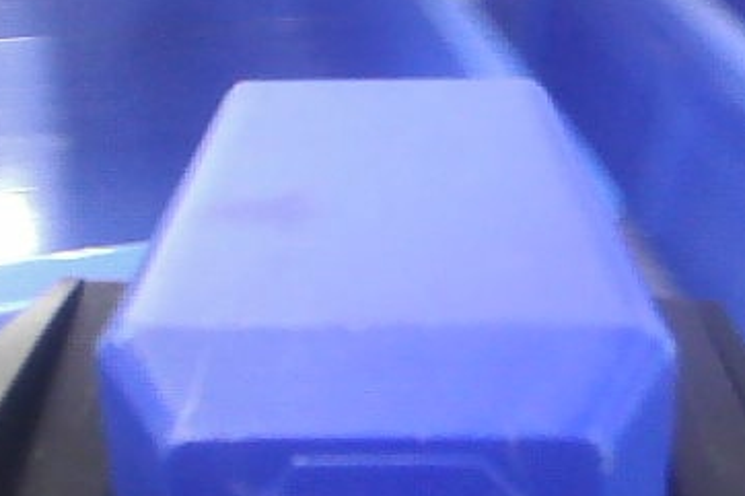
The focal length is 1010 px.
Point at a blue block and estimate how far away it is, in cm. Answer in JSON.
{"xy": [387, 365], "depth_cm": 7.3}
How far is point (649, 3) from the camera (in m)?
0.556
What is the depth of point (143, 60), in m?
0.746
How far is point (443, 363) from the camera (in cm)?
7.3
